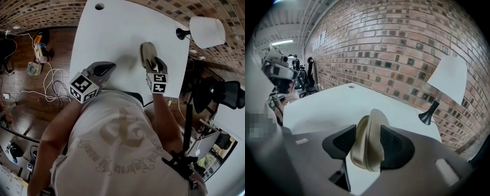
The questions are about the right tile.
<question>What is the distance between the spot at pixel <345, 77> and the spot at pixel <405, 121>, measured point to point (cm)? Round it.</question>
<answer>Best guess: 69cm.</answer>
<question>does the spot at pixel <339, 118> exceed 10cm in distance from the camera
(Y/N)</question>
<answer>Y</answer>
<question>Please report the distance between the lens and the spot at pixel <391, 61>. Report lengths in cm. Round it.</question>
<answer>The depth is 34cm.</answer>
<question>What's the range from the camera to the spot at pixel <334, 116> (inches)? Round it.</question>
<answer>9in.</answer>
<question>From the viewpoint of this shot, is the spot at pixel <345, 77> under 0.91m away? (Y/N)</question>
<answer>Y</answer>
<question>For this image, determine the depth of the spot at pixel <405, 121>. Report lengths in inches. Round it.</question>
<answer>Somewhere near 10in.</answer>
